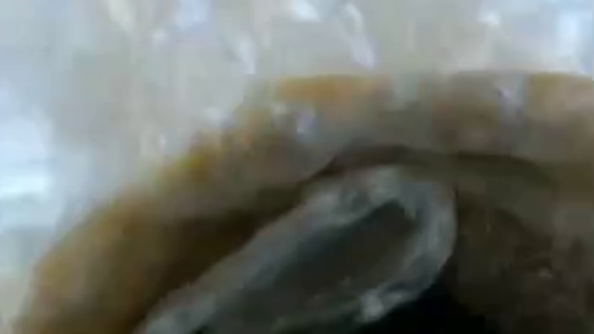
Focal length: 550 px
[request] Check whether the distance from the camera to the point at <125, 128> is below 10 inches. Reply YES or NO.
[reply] YES
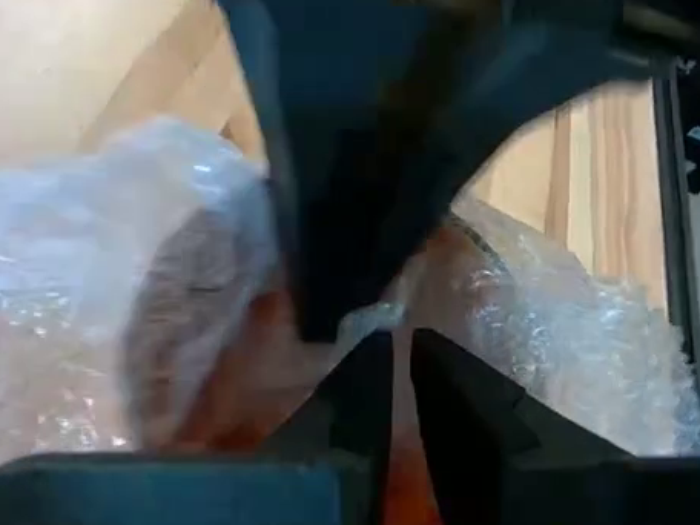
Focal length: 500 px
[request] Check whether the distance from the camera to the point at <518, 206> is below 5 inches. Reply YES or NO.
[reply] NO
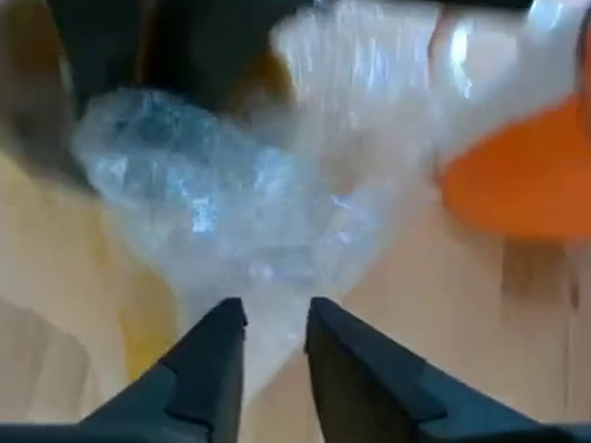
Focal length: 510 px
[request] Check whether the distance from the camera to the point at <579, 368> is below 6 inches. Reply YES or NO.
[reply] NO
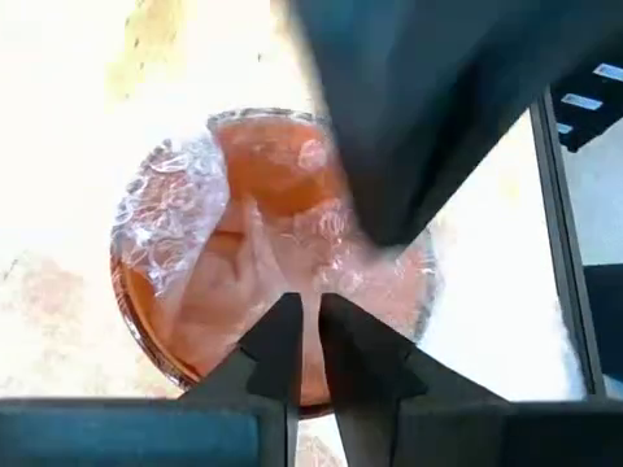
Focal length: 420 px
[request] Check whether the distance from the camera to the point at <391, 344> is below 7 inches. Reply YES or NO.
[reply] YES
